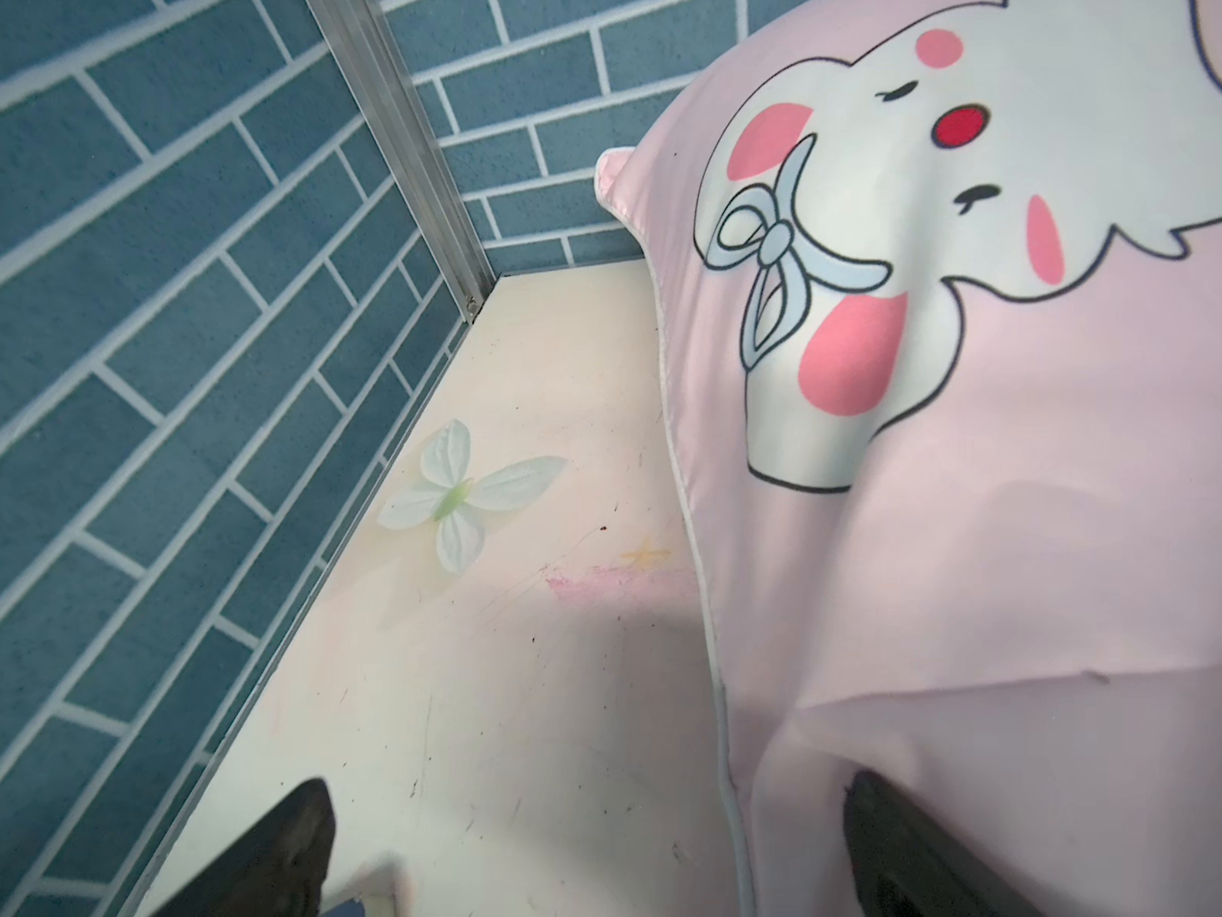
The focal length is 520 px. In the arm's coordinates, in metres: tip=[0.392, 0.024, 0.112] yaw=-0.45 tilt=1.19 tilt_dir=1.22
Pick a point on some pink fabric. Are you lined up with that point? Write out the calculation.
Pink fabric: pixel (1115, 485)
Where the gripper would land if lowered straight down: (675, 858)
Error right in the image ≈ 0.095 m
Error up in the image ≈ 0.033 m
Image right, in the arm's axes = (cos(yaw), sin(yaw)) = (cos(-0.45), sin(-0.45)) = (0.900, -0.435)
Image up, in the arm's axes = (-sin(yaw), cos(yaw)) = (0.435, 0.900)
Move = error right × image right + error up × image up = 0.095 × (0.900, -0.435) + 0.033 × (0.435, 0.900) = (0.100, -0.012) m
Target = tip + move = (0.392, 0.024) + (0.100, -0.012) = (0.492, 0.012) m
Distance to move = √(0.100² + (-0.012)²) = 0.101 m
Lined up (within 0.02 m)? 0.101 ≥ 0.02, so no
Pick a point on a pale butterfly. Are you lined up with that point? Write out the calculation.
Pale butterfly: pixel (447, 498)
Where the gripper would land if lowered straight down: (675, 858)
Error right in the image ≈ -0.125 m
Error up in the image ≈ 0.181 m
Image right, in the arm's axes = (cos(yaw), sin(yaw)) = (cos(-0.45), sin(-0.45)) = (0.900, -0.435)
Image up, in the arm's axes = (-sin(yaw), cos(yaw)) = (0.435, 0.900)
Move = error right × image right + error up × image up = -0.125 × (0.900, -0.435) + 0.181 × (0.435, 0.900) = (-0.034, 0.217) m
Target = tip + move = (0.392, 0.024) + (-0.034, 0.217) = (0.358, 0.241) m
Distance to move = √((-0.034)² + 0.217²) = 0.220 m
Lined up (within 0.02 m)? 0.220 ≥ 0.02, so no
